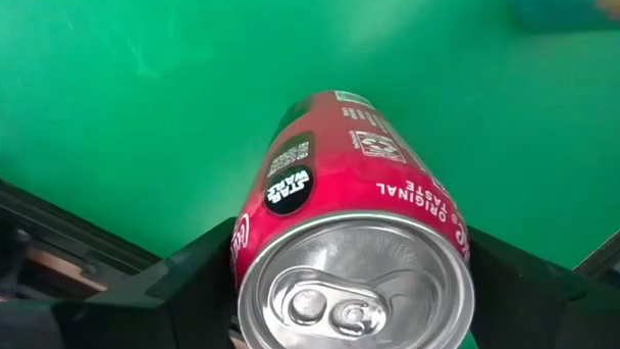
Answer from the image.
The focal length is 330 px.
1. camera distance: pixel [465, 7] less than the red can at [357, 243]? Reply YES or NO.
NO.
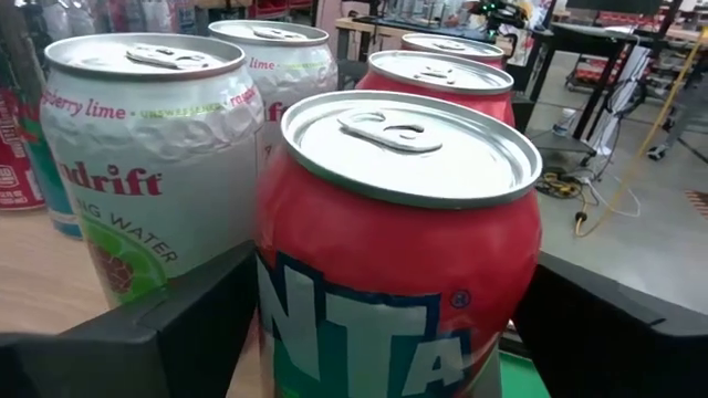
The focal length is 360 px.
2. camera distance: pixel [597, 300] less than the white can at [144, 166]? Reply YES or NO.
YES.
